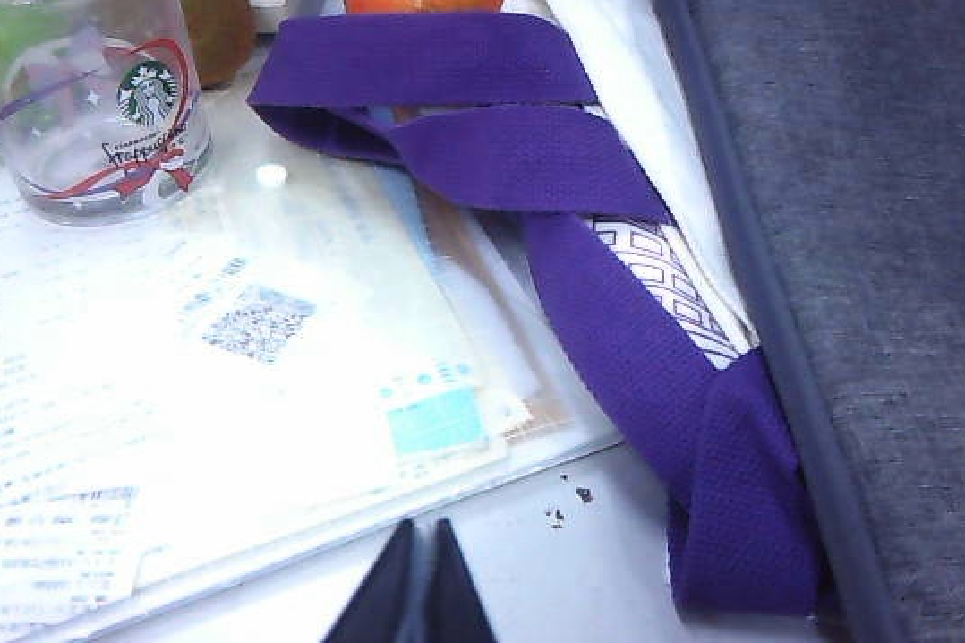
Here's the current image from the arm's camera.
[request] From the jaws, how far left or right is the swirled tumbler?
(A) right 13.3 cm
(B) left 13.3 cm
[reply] (B)
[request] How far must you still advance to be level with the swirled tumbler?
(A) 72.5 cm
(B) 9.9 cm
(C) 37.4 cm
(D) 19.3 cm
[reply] (D)
